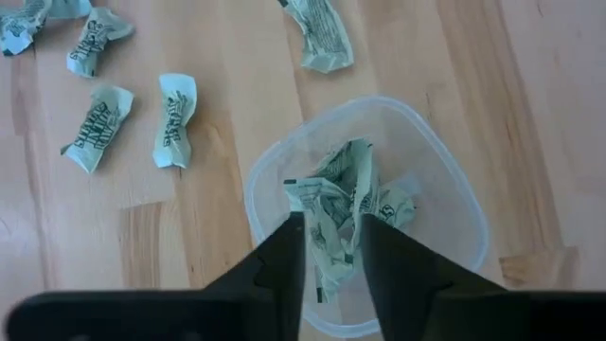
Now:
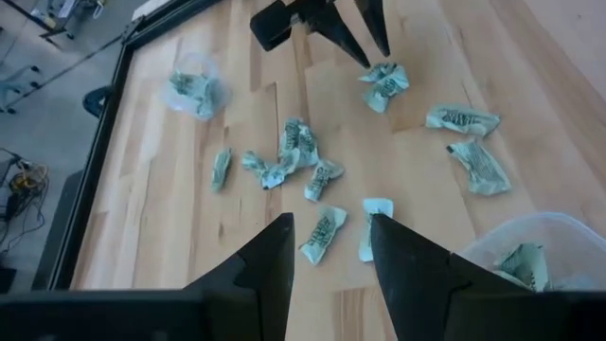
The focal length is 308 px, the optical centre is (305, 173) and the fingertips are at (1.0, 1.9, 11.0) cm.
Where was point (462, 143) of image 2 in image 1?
out of view
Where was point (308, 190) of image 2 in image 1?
[70, 59]
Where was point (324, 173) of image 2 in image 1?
[96, 31]
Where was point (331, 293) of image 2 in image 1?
[117, 211]
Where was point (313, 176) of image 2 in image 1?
[82, 36]
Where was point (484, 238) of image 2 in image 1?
[303, 130]
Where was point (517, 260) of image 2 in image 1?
[343, 163]
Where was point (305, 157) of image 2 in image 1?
[67, 2]
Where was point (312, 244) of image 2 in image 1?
[82, 145]
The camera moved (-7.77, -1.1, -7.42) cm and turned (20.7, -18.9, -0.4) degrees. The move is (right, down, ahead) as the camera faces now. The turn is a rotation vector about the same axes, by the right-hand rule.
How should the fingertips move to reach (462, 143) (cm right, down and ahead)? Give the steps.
In image 1: out of view, so can't triangulate
Estimated depth ≈ 26.6 cm
Right of the camera = (x − centre x) × depth ÷ focal length = (462 − 305) × 26.6 ÷ 308 = 13.6 cm
Down from the camera = (y − centre y) × depth ÷ focal length = (143 − 173) × 26.6 ÷ 308 = -2.6 cm
Offset = (right, down, depth) − fingertips = (13.6, -2.6, 26.6) − (1.0, 1.9, 11.0) = (12.6, -4.5, 15.6) cm
Between the fingers? no
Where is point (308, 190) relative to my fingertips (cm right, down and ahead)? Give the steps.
In image 1: (70, 59)
Lens distortion: small
Without the rotation = (70, 59) rotated by (-20.7, 18.9, 0.4) degrees = (211, 183)
Parallax in x = 211 − 308 = -97 px
Pixels from centre = 211 − 305 = -94 px
Depth = (focal length × move right − pixels from centre × move ahead) ÷ parallax = (308 × (-7.77) − (-94) × (-7.42)) ÷ (-97) = (-2393.16 − 697.48) ÷ (-97) = -3090.64 ÷ (-97) = 31.9 cm
Right of the camera = (x − centre x) × depth ÷ focal length = (308 − 305) × 31.9 ÷ 308 = 0.3 cm
Down from the camera = (y − centre y) × depth ÷ focal length = (190 − 173) × 31.9 ÷ 308 = 1.8 cm
Offset = (right, down, depth) − fingertips = (0.3, 1.8, 31.9) − (1.0, 1.9, 11.0) = (-0.7, -0.1, 20.9) cm
Between the fingers? no
